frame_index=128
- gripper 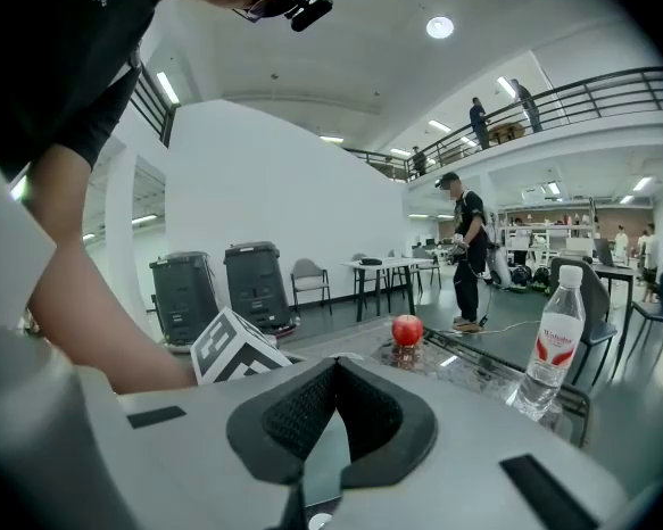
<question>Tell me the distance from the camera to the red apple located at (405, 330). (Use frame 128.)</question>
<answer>1.3ft</answer>
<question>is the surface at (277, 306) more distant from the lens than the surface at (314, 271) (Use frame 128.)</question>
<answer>no</answer>
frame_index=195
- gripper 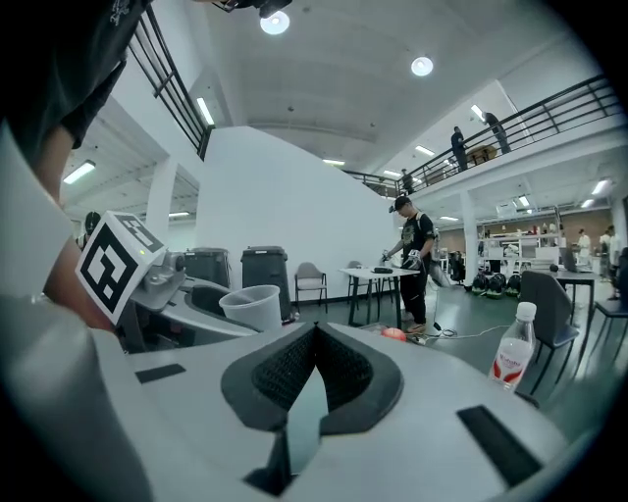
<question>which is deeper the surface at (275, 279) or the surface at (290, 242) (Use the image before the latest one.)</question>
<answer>the surface at (290, 242)</answer>
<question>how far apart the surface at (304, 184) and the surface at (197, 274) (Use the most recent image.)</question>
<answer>7.2ft</answer>
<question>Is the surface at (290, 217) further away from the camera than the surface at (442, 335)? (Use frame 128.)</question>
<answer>yes</answer>
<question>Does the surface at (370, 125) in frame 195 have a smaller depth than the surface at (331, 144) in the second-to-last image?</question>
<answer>no</answer>
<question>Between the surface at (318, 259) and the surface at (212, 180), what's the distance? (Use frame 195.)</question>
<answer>8.0ft</answer>
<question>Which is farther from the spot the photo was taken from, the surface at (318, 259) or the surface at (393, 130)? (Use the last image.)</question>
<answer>the surface at (393, 130)</answer>
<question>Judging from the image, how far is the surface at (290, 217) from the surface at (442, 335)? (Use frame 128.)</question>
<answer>7.8ft</answer>
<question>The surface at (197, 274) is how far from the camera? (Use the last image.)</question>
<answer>5.0ft</answer>
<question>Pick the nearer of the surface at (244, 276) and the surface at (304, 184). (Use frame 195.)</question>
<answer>the surface at (244, 276)</answer>
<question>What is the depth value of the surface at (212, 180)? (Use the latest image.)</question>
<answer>7.3ft</answer>
